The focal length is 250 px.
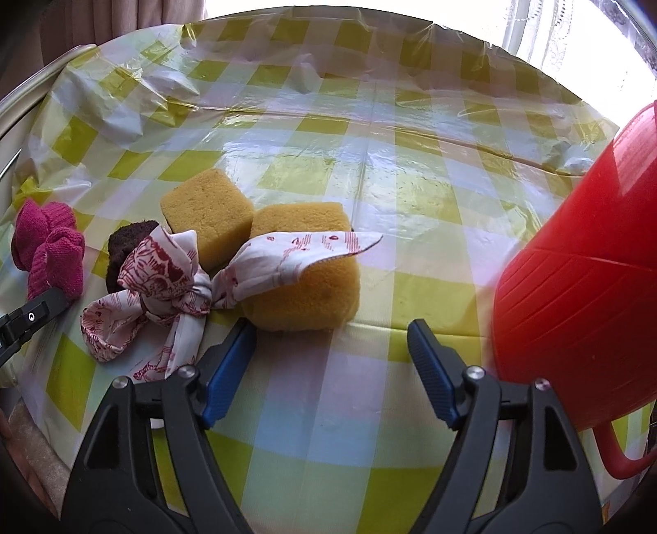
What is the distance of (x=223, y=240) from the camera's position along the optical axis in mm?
122

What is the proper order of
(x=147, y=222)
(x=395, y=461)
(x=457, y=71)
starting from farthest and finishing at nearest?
(x=457, y=71) > (x=147, y=222) > (x=395, y=461)

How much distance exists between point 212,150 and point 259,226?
16.6 centimetres

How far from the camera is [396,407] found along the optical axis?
0.103m

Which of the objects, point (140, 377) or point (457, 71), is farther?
point (457, 71)

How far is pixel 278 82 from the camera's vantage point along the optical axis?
312 millimetres

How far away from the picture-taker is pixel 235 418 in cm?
9.4

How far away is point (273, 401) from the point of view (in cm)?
10.2

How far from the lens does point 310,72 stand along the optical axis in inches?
12.55

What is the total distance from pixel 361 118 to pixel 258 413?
12.44 inches

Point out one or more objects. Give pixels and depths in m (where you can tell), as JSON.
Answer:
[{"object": "knotted red-patterned cloth", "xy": [173, 279], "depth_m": 0.091}, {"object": "big red plastic jug", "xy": [583, 279]}]

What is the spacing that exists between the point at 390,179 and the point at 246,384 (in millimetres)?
187

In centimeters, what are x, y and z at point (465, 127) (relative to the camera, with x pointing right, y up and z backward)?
(18.6, 18.0, -28.6)

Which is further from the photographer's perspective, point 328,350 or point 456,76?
point 456,76

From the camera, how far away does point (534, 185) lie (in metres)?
0.236

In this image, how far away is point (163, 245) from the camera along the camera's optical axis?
86 millimetres

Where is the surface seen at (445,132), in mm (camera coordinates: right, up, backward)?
(149, 162, -280)

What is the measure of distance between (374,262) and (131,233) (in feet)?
0.521
